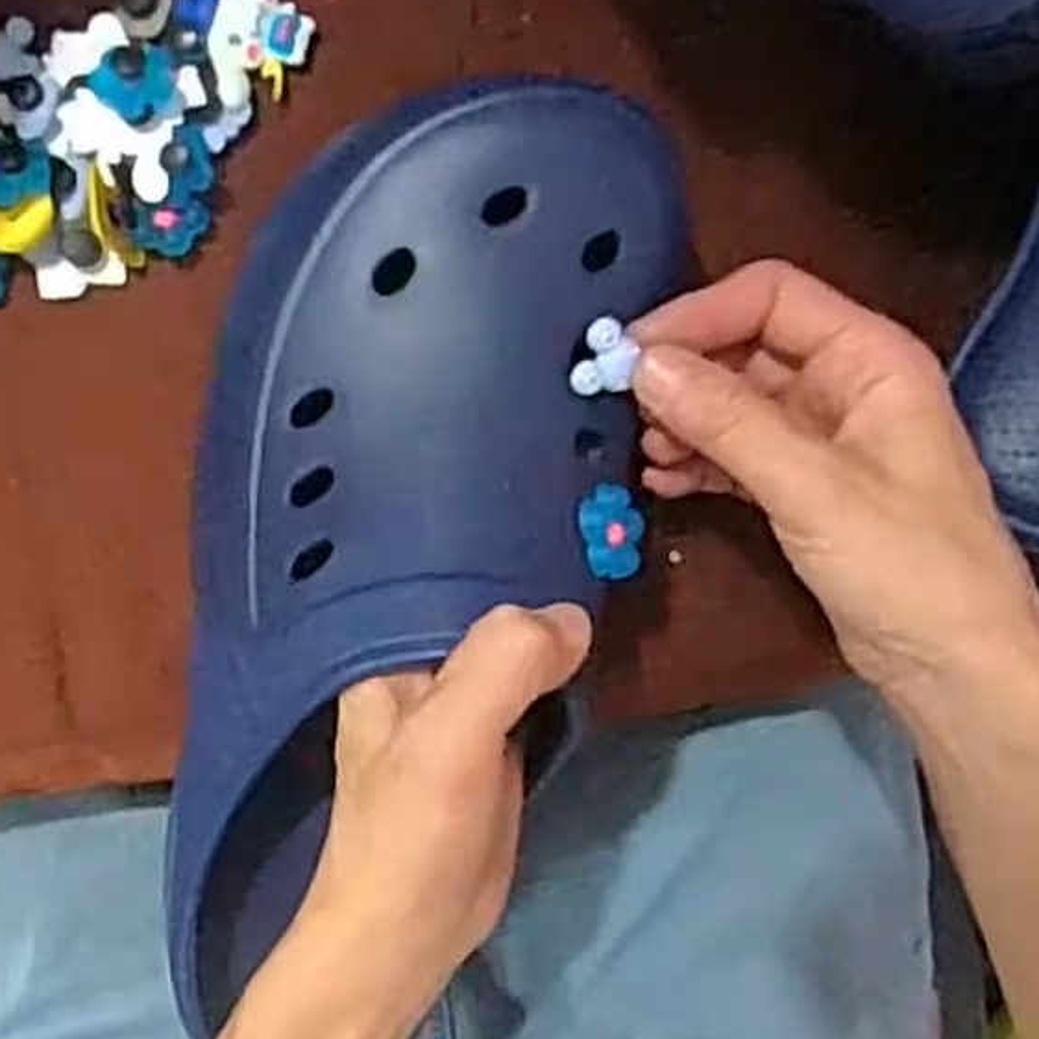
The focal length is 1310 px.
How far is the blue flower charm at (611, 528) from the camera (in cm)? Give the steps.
Opposite edges: (599, 483), (621, 583)
Actual size ≈ 2.7 cm
Size in pixels = sqrt((621 - 599)^2 + (583 - 483)^2) = 102 px
Depth = focal length * actual size / size in pixels = 1310 * 2.7 / 102 = 34.7 cm
